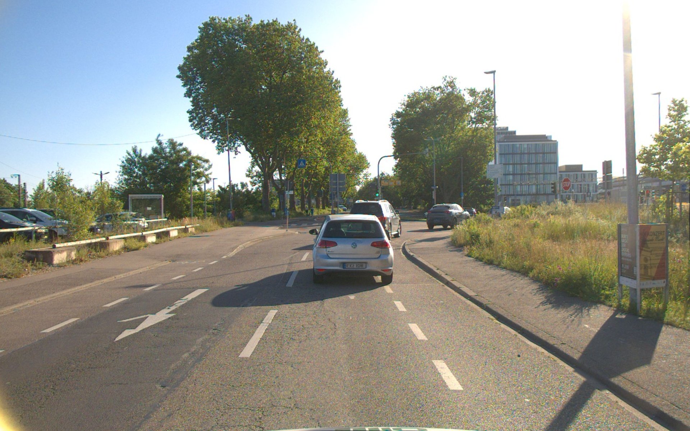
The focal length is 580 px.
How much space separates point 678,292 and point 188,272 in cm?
1182

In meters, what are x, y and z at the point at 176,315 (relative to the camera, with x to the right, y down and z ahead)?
(-2.63, 1.49, 8.78)

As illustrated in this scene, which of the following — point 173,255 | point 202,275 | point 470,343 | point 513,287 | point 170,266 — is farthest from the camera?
point 173,255

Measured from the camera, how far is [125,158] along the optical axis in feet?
144

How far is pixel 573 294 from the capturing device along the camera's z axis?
10.0 metres

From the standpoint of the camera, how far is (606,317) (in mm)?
8019

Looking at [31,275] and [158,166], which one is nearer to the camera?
[31,275]

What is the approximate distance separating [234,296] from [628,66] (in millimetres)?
7469

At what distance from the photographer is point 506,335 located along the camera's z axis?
291 inches

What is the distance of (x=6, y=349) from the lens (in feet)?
22.9

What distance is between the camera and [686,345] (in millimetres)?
6276

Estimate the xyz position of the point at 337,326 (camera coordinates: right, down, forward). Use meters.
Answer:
(-0.18, 1.48, 7.88)

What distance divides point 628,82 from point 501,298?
3.93 m

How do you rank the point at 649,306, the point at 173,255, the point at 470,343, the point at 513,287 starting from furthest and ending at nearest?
the point at 173,255 > the point at 513,287 > the point at 649,306 > the point at 470,343

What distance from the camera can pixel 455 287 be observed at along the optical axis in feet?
39.8

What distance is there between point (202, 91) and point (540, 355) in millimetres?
70284

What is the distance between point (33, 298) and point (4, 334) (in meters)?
3.61

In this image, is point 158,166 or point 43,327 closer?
point 43,327

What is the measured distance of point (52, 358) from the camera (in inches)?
252

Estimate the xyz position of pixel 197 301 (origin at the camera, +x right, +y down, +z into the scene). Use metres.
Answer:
(-2.70, 1.49, 10.22)

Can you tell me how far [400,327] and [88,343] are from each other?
3.94 meters

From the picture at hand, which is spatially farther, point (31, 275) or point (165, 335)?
point (31, 275)

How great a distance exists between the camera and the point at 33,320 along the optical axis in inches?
354
